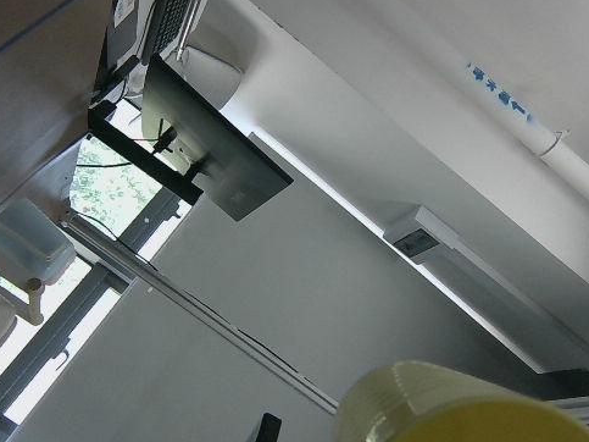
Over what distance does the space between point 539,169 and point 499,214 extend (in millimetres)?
334

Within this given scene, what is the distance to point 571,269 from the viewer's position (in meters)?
2.487

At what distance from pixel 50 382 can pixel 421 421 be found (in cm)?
252.3

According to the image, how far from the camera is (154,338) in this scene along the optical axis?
242.6cm

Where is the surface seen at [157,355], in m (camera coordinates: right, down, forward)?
(-0.577, 0.570, 2.413)

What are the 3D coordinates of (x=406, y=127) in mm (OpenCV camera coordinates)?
(469, -390, 2359)

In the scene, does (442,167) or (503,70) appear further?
(503,70)

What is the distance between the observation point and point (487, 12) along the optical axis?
2542 millimetres

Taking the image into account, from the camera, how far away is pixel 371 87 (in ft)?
7.716

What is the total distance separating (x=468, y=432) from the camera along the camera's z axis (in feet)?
0.750

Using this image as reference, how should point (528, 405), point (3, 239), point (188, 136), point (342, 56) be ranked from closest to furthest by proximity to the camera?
1. point (528, 405)
2. point (3, 239)
3. point (188, 136)
4. point (342, 56)

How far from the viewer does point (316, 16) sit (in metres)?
2.342

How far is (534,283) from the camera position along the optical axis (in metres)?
2.686

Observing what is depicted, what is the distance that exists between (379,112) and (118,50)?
4.943ft

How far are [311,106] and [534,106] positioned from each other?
3.572 ft

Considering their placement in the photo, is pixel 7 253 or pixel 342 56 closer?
pixel 7 253

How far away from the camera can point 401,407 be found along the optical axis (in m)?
0.210

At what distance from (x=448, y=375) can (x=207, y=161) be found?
0.952 m

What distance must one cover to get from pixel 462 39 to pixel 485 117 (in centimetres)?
39.3

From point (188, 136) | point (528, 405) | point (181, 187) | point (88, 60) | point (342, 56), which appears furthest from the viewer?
point (342, 56)

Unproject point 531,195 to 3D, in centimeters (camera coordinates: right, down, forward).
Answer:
(105.1, -11.1, 250.9)

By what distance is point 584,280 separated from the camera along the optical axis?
8.199 ft

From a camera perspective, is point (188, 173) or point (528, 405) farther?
point (188, 173)
